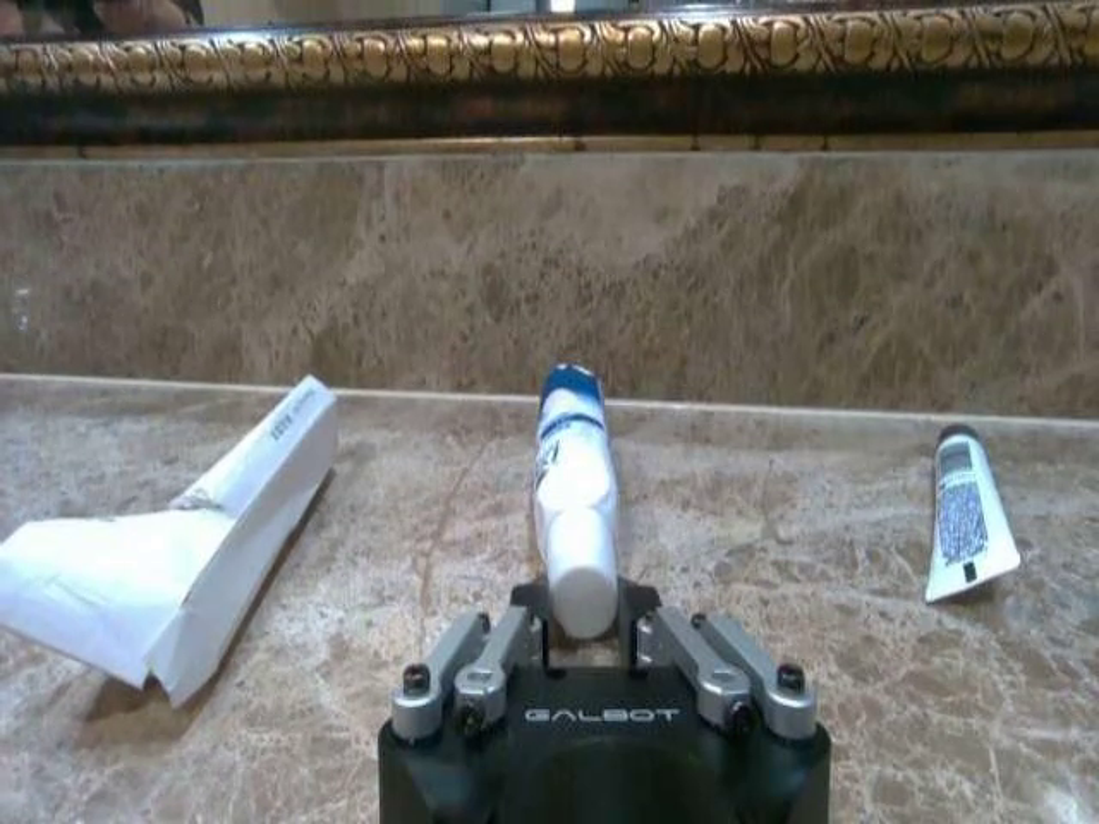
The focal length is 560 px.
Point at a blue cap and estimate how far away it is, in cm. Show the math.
Location: (567, 376)
Endpoints: (542, 385), (597, 384)
Apparent span = √((597 − 542)² + (385 − 384)²) = 55 px
True span ≈ 3.0 cm
Depth = focal length × true span / apparent span = 560 × 3.0 / 55 = 30.5 cm
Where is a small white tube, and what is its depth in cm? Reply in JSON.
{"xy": [974, 550], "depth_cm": 22.6}
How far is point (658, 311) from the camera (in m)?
0.359
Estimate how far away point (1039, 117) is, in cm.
30.9
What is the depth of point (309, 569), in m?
0.249
